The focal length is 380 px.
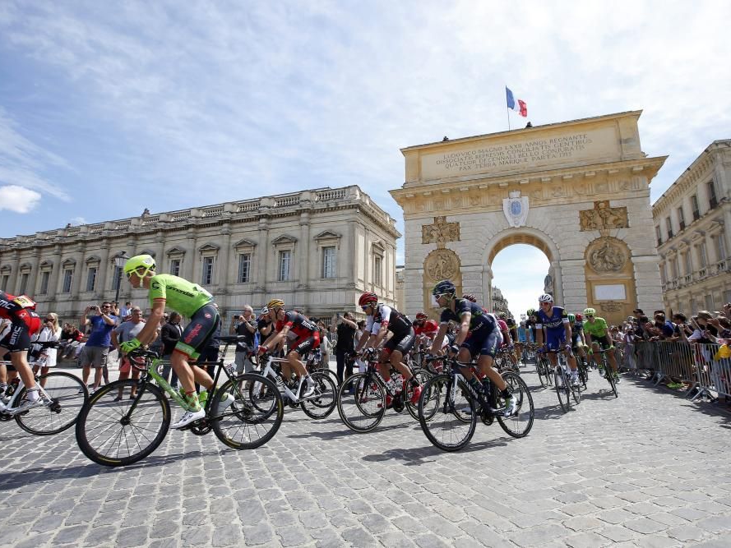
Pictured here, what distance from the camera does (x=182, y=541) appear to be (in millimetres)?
2268

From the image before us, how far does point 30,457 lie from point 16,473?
0.55 metres

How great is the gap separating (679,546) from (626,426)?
3639 millimetres

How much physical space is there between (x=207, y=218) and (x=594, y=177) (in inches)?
1136

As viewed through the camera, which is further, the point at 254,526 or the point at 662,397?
the point at 662,397

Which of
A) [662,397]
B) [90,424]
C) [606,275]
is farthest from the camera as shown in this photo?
[606,275]

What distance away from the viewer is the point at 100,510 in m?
2.63

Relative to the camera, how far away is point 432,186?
1986cm

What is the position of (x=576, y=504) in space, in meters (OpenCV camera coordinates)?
(1.56, 1.71, 2.87)

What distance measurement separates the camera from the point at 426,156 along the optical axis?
20.9 meters

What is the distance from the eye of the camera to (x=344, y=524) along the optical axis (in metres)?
2.51

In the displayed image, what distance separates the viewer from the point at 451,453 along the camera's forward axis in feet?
13.9

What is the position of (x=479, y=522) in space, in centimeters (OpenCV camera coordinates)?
(76, 167, 257)

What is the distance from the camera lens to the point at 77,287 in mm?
36959

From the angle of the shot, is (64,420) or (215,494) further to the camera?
(64,420)

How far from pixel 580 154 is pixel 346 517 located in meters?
20.7

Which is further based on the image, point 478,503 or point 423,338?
point 423,338

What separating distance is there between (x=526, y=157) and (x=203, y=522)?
20.7 meters

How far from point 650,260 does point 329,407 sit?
57.3 ft

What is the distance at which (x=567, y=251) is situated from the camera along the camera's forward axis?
18210 millimetres

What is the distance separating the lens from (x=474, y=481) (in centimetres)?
333

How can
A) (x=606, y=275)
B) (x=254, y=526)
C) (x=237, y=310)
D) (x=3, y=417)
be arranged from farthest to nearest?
(x=237, y=310) > (x=606, y=275) > (x=3, y=417) > (x=254, y=526)

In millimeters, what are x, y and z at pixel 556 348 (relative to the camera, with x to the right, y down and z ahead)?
(3482, 1370, 7086)
